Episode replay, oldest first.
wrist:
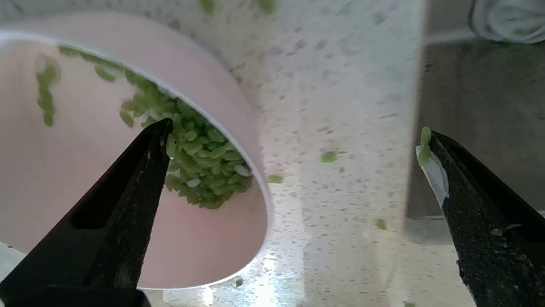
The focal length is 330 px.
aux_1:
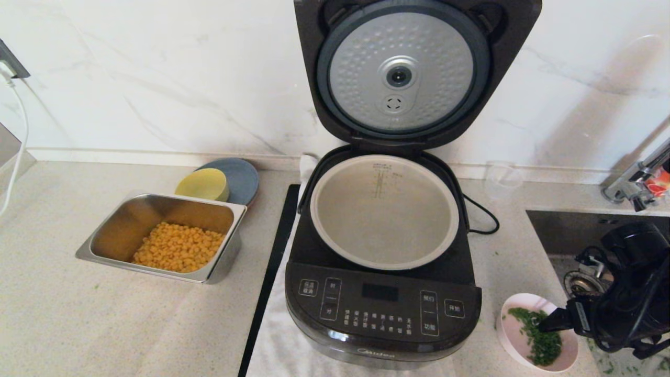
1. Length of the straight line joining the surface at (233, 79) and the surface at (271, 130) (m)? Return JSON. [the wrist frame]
{"result_m": 0.029}
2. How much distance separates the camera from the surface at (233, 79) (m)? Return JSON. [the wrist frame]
{"result_m": 0.126}
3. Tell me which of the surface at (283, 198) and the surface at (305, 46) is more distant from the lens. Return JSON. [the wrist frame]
{"result": "surface at (283, 198)"}
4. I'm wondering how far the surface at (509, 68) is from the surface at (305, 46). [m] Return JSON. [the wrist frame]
{"result_m": 0.243}
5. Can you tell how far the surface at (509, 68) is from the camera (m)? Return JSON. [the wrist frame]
{"result_m": 0.273}
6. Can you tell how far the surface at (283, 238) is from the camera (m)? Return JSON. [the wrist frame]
{"result_m": 0.191}
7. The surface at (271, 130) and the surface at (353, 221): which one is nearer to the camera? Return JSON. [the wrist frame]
{"result": "surface at (271, 130)"}
